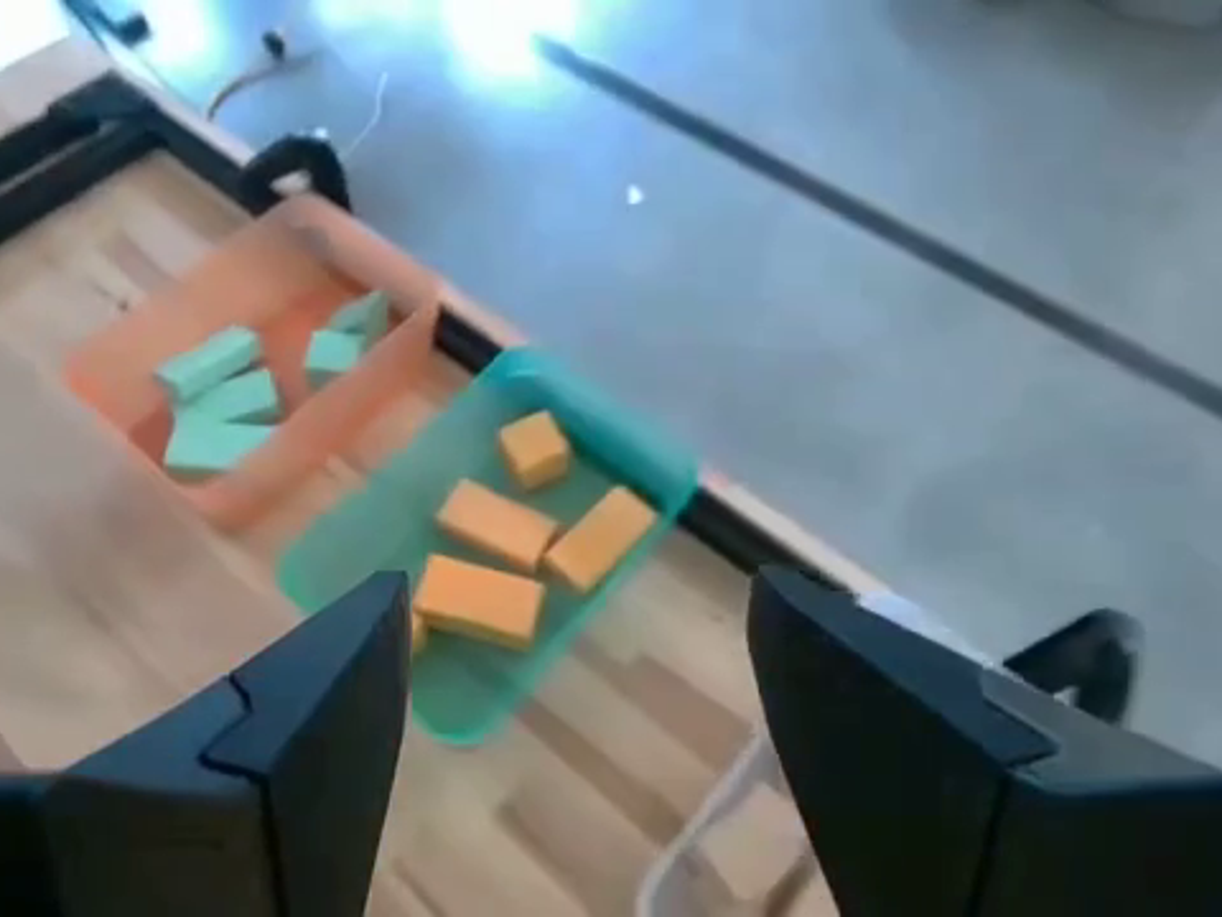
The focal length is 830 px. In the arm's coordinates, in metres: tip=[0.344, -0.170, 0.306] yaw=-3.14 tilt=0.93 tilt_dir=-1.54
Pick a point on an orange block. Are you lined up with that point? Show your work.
Orange block: pixel (474, 599)
Spot straight below the gripper: (556, 876)
Offset right in the picture ≈ -0.039 m
Offset up in the picture ≈ 0.123 m
Picture right, in the arm's axes = (cos(yaw), sin(yaw)) = (cos(-3.14), sin(-3.14)) = (-1.000, -0.002)
Picture up, in the arm's axes = (-sin(yaw), cos(yaw)) = (0.002, -1.000)
Move = offset right × picture right + offset up × picture up = -0.039 × (-1.000, -0.002) + 0.123 × (0.002, -1.000) = (0.039, -0.123) m
Target = tip + move = (0.344, -0.170) + (0.039, -0.123) = (0.383, -0.293) m
Length of the move = √(0.039² + (-0.123)²) = 0.129 m
Lined up (within 0.02 m)? 0.129 ≥ 0.02, so no
